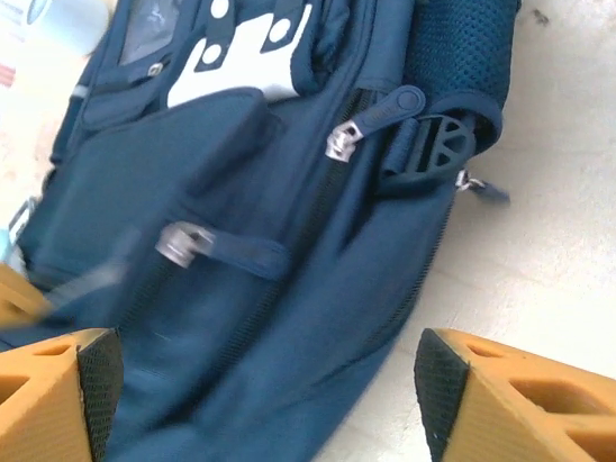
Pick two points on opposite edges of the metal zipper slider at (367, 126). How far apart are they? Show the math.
True span ≈ 4.4 cm
Opposite edges: (326, 155), (419, 91)
Span in the image = √((419 − 326)² + (155 − 91)²) = 113 px
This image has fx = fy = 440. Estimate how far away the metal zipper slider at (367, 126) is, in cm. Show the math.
Distance from the camera = focal length × true span / span in the image = 440 × 4.4 / 113 = 17.1 cm
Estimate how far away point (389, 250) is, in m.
0.177
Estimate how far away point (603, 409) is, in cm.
6.2
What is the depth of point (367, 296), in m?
0.178
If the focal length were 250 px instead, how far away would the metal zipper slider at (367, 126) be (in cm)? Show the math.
Distance from the camera = focal length × true span / span in the image = 250 × 4.4 / 113 = 9.7 cm
